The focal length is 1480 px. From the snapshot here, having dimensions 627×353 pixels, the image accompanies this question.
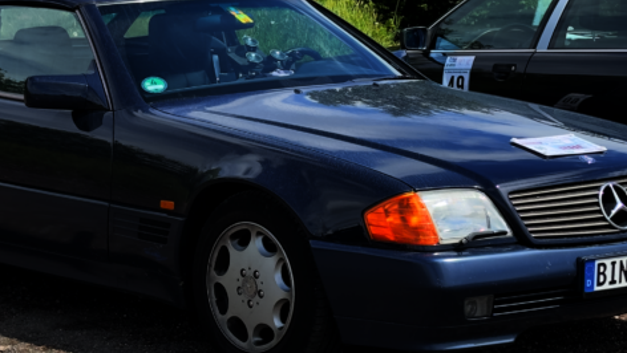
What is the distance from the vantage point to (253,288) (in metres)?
5.37

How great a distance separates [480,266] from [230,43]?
1860 mm

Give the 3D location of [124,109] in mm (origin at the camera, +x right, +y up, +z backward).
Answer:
(-761, 270, -5935)

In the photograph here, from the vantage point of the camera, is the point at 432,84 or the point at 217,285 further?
the point at 432,84

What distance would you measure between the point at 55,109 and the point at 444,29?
10.9ft

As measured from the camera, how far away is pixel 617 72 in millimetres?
7656

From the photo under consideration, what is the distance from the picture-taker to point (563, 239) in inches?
205

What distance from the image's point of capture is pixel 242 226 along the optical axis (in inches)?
212

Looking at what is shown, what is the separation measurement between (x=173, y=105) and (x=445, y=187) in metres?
1.36

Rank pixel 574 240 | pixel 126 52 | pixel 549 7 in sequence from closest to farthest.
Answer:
pixel 574 240
pixel 126 52
pixel 549 7

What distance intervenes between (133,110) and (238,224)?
82cm

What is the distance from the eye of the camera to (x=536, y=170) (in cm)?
526

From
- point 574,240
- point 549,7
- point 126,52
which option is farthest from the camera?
point 549,7

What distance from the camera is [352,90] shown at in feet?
20.6

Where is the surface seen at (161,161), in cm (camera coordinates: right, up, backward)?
(-58, 6, -567)

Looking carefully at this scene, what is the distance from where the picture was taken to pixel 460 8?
8.80 metres

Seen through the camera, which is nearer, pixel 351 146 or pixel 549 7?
pixel 351 146

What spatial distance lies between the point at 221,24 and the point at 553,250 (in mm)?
1971

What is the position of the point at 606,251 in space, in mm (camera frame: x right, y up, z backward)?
(1033, -264, -5261)

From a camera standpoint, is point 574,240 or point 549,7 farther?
point 549,7

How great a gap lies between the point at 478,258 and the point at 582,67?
3067mm

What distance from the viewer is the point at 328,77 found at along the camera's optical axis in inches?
254

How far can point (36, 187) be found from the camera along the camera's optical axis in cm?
618
